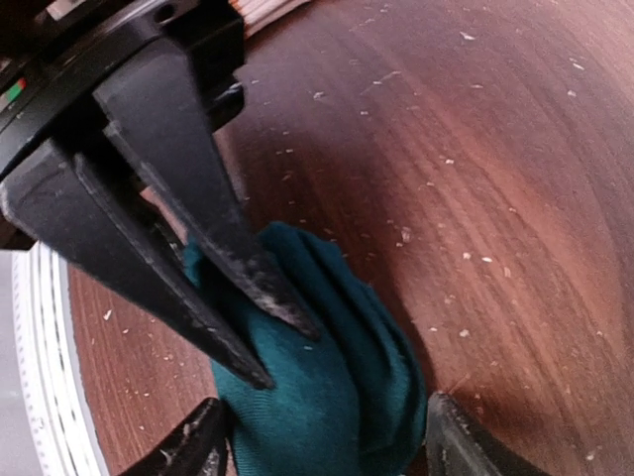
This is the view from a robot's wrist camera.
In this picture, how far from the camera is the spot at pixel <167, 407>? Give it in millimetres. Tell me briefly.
136 mm or so.
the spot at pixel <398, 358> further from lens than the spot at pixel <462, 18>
No.
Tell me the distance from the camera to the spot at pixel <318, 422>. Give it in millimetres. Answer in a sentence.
It's about 75 mm away.
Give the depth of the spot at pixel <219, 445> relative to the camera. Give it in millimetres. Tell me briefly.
Estimated at 77 mm.
